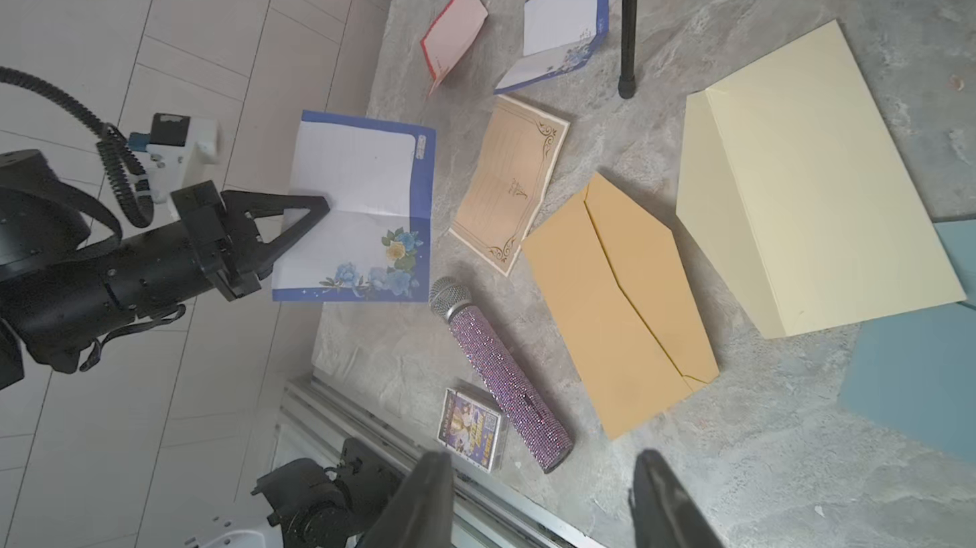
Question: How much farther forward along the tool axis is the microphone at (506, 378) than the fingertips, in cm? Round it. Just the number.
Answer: 29

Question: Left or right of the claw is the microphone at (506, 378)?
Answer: left

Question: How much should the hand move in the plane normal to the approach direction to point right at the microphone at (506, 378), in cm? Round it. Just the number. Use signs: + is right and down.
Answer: (-4, 27)

